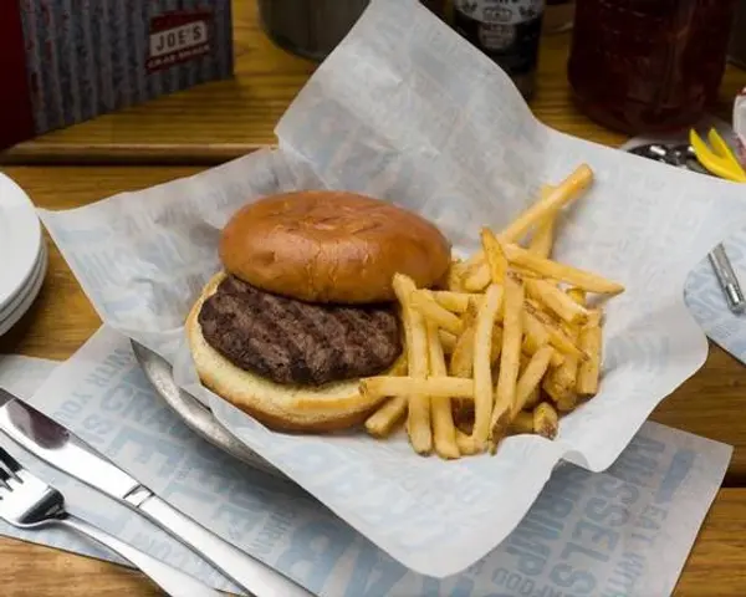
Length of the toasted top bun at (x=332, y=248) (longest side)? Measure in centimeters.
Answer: 11.1
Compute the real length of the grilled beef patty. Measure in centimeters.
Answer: 9.4
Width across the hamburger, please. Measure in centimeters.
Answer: 12.0
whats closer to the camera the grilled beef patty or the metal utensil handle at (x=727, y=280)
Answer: grilled beef patty
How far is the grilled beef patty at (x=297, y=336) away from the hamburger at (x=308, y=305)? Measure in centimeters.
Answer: 3.5
